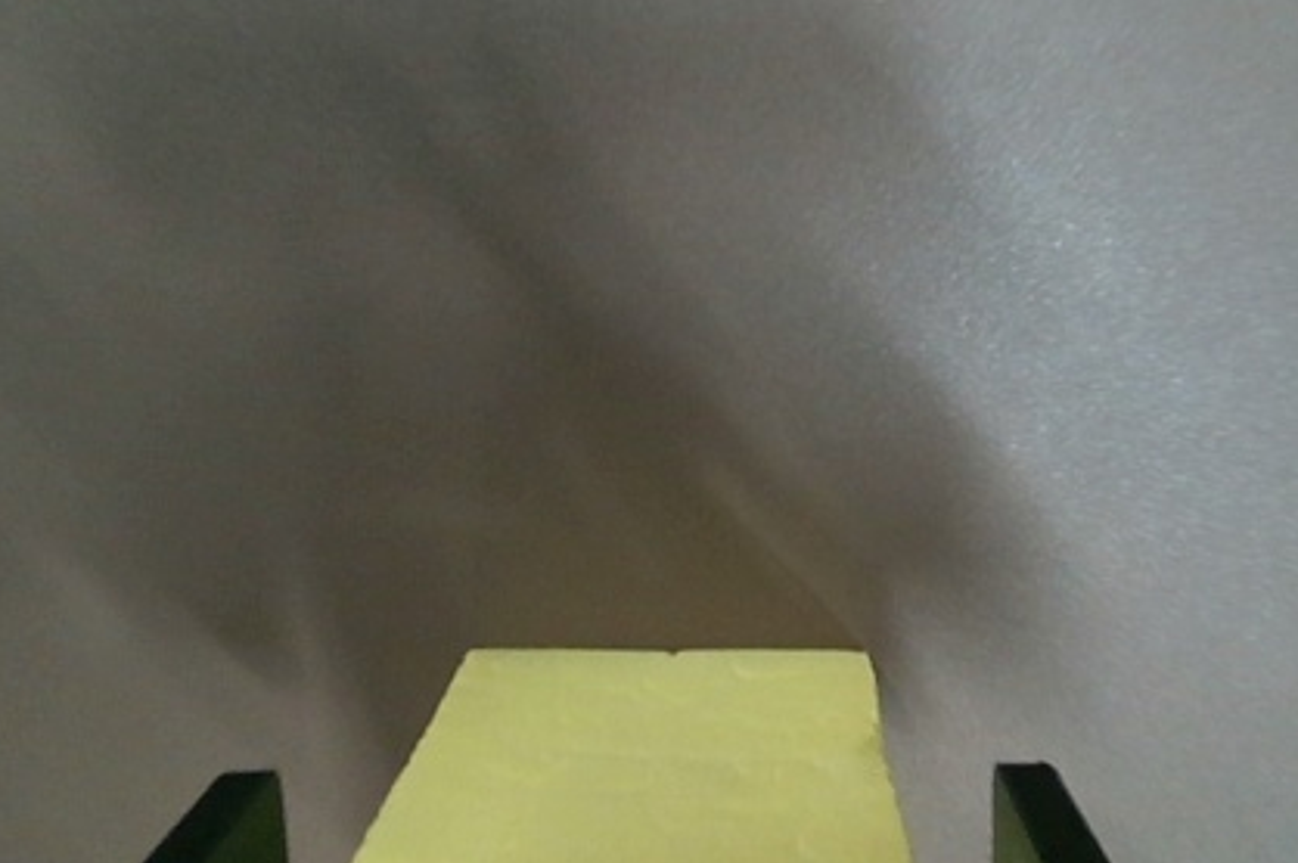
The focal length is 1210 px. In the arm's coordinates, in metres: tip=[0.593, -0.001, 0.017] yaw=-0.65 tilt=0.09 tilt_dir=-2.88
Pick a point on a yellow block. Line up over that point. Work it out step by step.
Yellow block: pixel (638, 793)
Going straight down, the gripper lands at: (642, 783)
Gap right in the image ≈ 0.002 m
Gap up in the image ≈ 0.009 m
Image right, in the arm's axes = (cos(yaw), sin(yaw)) = (cos(-0.65), sin(-0.65)) = (0.796, -0.605)
Image up, in the arm's axes = (-sin(yaw), cos(yaw)) = (0.605, 0.796)
Move = gap right × image right + gap up × image up = 0.002 × (0.796, -0.605) + 0.009 × (0.605, 0.796) = (0.007, 0.006) m
Target = tip + move = (0.593, -0.001) + (0.007, 0.006) = (0.600, 0.005) m
Distance to move = √(0.007² + 0.006²) = 0.009 m
Already lined up (within 0.02 m)? 0.009 < 0.02, so yes
